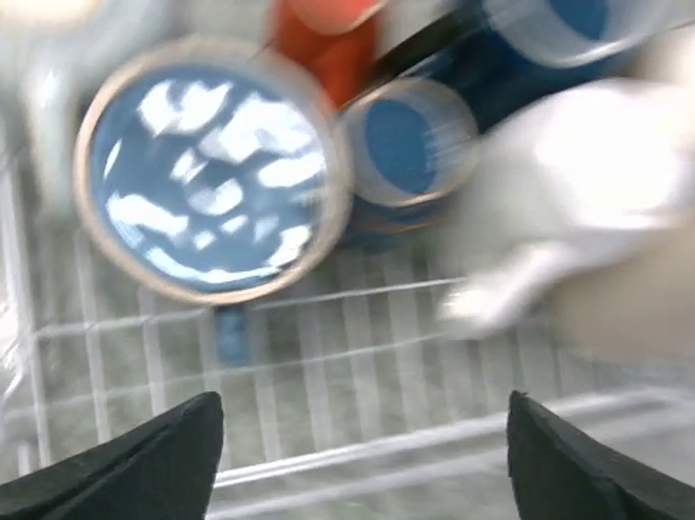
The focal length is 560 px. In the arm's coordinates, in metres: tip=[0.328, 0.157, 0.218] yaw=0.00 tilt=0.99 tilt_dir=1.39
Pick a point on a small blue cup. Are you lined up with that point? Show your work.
Small blue cup: at (409, 129)
Going straight down, the gripper lands at: (287, 394)
Offset right in the picture ≈ 0.036 m
Offset up in the picture ≈ 0.113 m
Picture right, in the arm's axes = (cos(yaw), sin(yaw)) = (cos(0.00), sin(0.00)) = (1.000, 0.000)
Picture up, in the arm's axes = (-sin(yaw), cos(yaw)) = (0.000, 1.000)
Move = offset right × picture right + offset up × picture up = 0.036 × (1.000, 0.000) + 0.113 × (0.000, 1.000) = (0.036, 0.113) m
New position = tip + move = (0.328, 0.157) + (0.036, 0.113) = (0.364, 0.270) m
Length of the move = √(0.036² + 0.113²) = 0.119 m
Lined up (within 0.02 m)? 0.119 ≥ 0.02, so no
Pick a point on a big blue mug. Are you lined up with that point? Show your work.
Big blue mug: at (508, 53)
Going straight down, the gripper lands at: (287, 394)
Offset right in the picture ≈ 0.083 m
Offset up in the picture ≈ 0.155 m
Picture right, in the arm's axes = (cos(yaw), sin(yaw)) = (cos(0.00), sin(0.00)) = (1.000, 0.000)
Picture up, in the arm's axes = (-sin(yaw), cos(yaw)) = (0.000, 1.000)
Move = offset right × picture right + offset up × picture up = 0.083 × (1.000, 0.000) + 0.155 × (0.000, 1.000) = (0.083, 0.155) m
New position = tip + move = (0.328, 0.157) + (0.083, 0.155) = (0.411, 0.312) m
Length of the move = √(0.083² + 0.155²) = 0.176 m
Lined up (within 0.02 m)? 0.176 ≥ 0.02, so no
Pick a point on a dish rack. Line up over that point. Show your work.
Dish rack: at (47, 353)
Going straight down, the gripper lands at: (287, 394)
Offset right in the picture ≈ -0.133 m
Offset up in the picture ≈ 0.022 m
Picture right, in the arm's axes = (cos(yaw), sin(yaw)) = (cos(0.00), sin(0.00)) = (1.000, 0.000)
Picture up, in the arm's axes = (-sin(yaw), cos(yaw)) = (0.000, 1.000)
Move = offset right × picture right + offset up × picture up = -0.133 × (1.000, 0.000) + 0.022 × (0.000, 1.000) = (-0.133, 0.022) m
New position = tip + move = (0.328, 0.157) + (-0.133, 0.022) = (0.195, 0.179) m
Length of the move = √((-0.133)² + 0.022²) = 0.135 m
Already lined up (within 0.02 m)? 0.135 ≥ 0.02, so no
